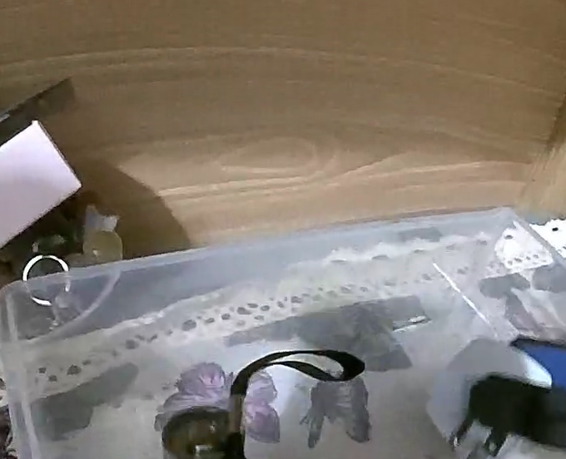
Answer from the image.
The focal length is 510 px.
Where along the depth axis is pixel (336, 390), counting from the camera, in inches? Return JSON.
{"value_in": 9.3}
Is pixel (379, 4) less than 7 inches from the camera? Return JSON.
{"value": false}
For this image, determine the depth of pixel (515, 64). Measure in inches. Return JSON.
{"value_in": 14.9}
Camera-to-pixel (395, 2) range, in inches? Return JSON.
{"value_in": 11.9}
